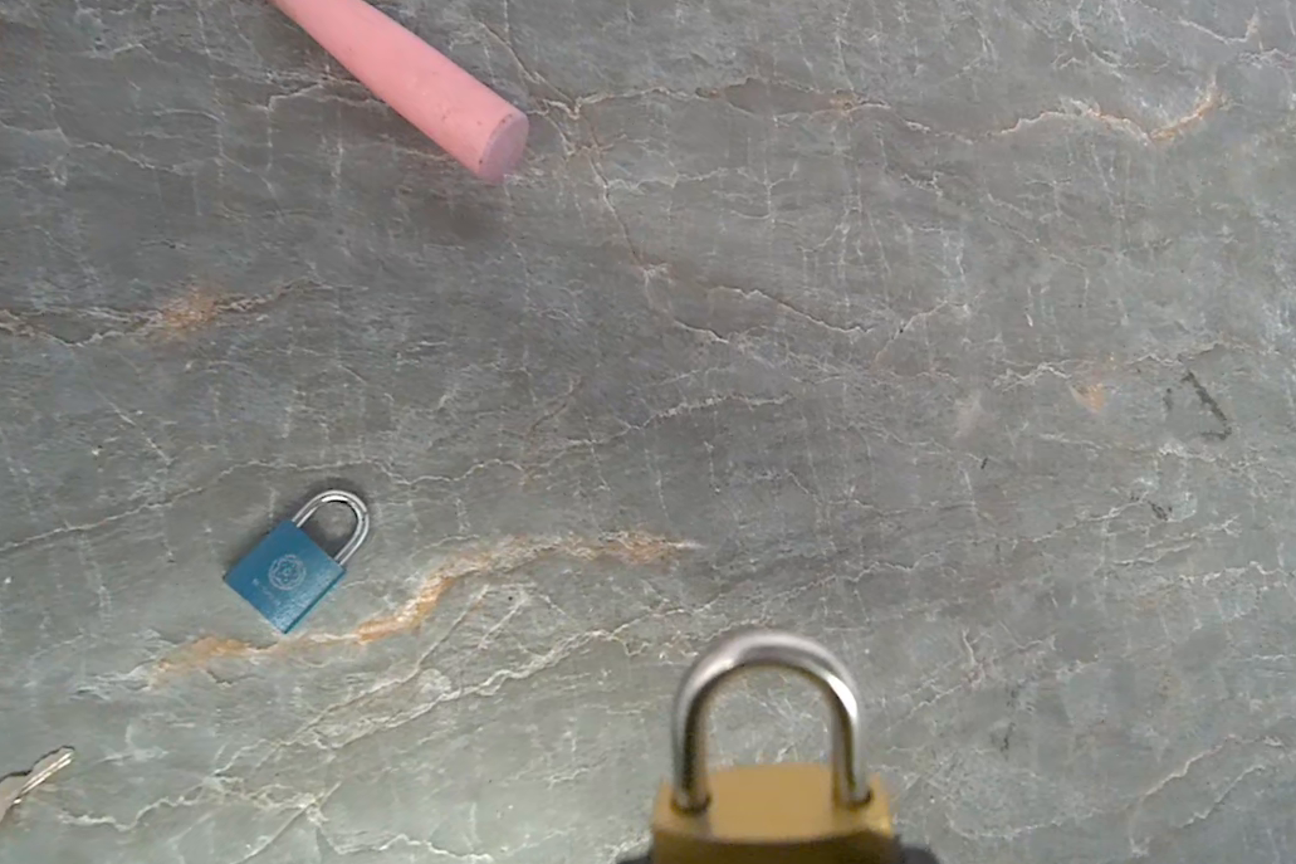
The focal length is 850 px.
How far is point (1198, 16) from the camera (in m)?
0.509
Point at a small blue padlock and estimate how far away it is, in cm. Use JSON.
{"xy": [282, 579], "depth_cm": 26.1}
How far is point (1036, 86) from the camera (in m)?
0.443
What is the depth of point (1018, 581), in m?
0.385
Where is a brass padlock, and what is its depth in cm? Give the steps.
Location: (777, 840)
Edges: (653, 834), (893, 834)
Apparent span = 893 - 653 = 240 px
Physical span ≈ 2.5 cm
Distance = focal length × physical span / apparent span = 850 × 2.5 / 240 = 8.9 cm
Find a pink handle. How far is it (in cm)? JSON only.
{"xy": [458, 112], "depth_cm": 28.1}
